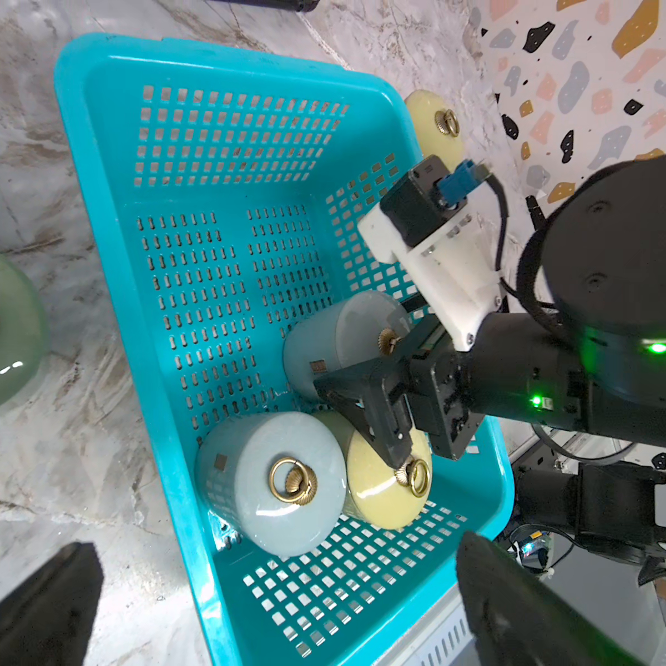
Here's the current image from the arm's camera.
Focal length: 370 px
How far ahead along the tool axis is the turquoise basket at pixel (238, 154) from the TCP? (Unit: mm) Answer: Still 260 mm.
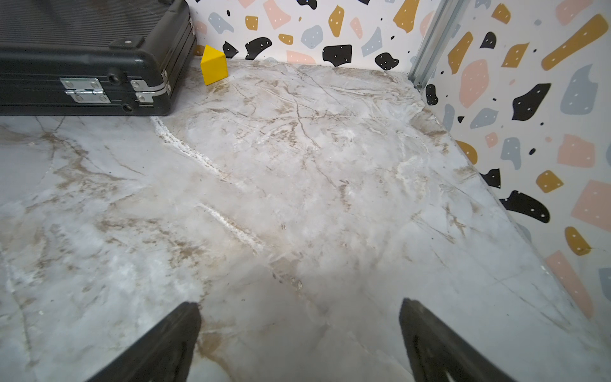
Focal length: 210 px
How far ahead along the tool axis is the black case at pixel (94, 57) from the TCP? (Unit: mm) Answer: Still 164 mm.
